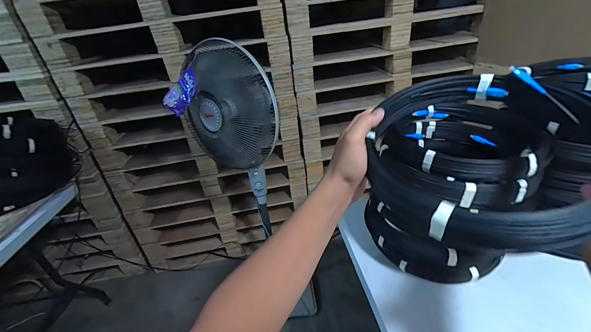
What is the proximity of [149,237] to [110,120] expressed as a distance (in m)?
0.69

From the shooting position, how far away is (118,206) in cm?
144.6

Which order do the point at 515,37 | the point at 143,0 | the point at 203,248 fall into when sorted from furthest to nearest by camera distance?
the point at 203,248 → the point at 515,37 → the point at 143,0

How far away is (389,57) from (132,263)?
176.1 cm

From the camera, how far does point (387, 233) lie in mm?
600

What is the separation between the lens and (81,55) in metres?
1.11

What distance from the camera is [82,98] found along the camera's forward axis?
1.11 meters

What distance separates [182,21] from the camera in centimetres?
104.5

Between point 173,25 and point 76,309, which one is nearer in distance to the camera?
point 173,25

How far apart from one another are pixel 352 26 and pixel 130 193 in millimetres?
1314

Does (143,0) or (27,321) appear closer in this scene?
(143,0)

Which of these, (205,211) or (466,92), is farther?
(205,211)

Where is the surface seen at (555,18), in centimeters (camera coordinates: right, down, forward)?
(94.8, -54.0, 99.7)

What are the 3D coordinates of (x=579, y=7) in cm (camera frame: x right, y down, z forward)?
(96.3, -53.6, 92.5)

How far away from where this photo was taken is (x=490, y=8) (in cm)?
116.4

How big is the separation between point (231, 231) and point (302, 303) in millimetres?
577

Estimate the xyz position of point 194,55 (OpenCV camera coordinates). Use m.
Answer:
(-0.325, -0.357, 0.878)

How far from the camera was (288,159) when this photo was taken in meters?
1.43

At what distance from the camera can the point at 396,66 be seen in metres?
1.26

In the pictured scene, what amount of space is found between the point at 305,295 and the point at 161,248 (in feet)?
2.86

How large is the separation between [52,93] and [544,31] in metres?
1.92

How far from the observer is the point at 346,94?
1.33 metres

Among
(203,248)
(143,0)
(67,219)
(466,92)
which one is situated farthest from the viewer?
(203,248)
